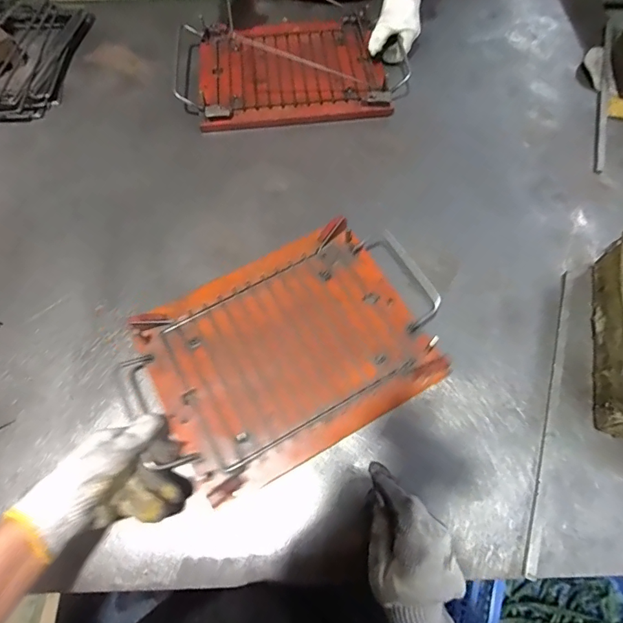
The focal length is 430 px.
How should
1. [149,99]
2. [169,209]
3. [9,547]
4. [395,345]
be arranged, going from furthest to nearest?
[149,99] → [169,209] → [395,345] → [9,547]

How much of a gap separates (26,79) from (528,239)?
808mm

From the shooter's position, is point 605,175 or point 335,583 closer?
point 335,583

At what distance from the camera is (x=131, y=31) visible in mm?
786

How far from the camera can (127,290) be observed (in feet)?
1.815

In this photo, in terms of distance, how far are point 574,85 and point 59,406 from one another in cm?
88.5

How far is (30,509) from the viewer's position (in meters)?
0.354

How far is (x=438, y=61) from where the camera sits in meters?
0.718

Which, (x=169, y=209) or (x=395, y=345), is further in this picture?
(x=169, y=209)

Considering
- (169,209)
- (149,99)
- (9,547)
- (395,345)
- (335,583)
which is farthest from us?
(149,99)

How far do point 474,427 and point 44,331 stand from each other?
528 mm

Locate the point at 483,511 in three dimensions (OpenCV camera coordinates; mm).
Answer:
(180, 209, 452)

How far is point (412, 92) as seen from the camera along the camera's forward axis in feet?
2.264

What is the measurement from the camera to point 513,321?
541mm

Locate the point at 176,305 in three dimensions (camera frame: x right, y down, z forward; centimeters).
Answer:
(-16.9, -0.7, 53.7)

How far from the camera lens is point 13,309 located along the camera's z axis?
545mm

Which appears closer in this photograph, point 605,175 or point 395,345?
point 395,345

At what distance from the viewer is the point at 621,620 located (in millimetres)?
924

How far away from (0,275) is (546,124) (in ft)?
2.683

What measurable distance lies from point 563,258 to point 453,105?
0.982 ft

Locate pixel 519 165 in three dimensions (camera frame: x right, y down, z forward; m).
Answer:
(0.309, -0.217, 0.643)

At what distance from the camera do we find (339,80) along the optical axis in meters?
0.683

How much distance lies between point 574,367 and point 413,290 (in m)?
0.203
